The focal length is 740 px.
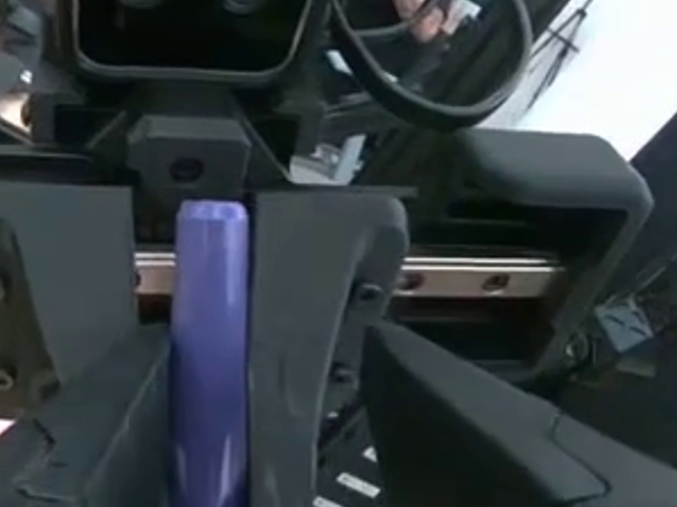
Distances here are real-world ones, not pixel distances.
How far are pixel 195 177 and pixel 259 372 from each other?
0.046 meters

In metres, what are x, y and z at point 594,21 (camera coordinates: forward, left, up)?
(3.967, -1.273, 1.184)

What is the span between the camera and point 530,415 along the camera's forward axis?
80 millimetres

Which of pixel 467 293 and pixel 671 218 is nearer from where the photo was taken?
pixel 467 293

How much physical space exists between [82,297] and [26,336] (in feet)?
0.077

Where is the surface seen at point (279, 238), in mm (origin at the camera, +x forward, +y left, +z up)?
(125, 10, 3)

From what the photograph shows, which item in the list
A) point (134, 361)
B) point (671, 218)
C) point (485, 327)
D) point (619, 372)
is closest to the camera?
point (134, 361)

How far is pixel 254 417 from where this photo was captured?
10.9 centimetres

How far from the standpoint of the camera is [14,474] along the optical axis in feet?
0.194

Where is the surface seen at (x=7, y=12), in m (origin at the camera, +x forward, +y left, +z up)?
(0.480, 0.232, 0.170)

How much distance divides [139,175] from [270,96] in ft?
0.107

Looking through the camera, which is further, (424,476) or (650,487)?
(424,476)

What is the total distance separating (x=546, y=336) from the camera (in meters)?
0.184

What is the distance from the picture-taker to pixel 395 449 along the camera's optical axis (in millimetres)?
97

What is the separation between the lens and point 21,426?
0.224 feet

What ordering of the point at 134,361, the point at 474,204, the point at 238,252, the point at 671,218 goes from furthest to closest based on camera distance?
the point at 671,218, the point at 474,204, the point at 238,252, the point at 134,361

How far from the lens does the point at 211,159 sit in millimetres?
138

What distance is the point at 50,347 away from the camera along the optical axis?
110mm

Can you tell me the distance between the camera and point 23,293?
0.388 ft

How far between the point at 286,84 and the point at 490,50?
16.13 inches

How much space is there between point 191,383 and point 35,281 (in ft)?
0.108

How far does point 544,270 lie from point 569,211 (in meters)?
0.014

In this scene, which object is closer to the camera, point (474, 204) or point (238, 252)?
point (238, 252)
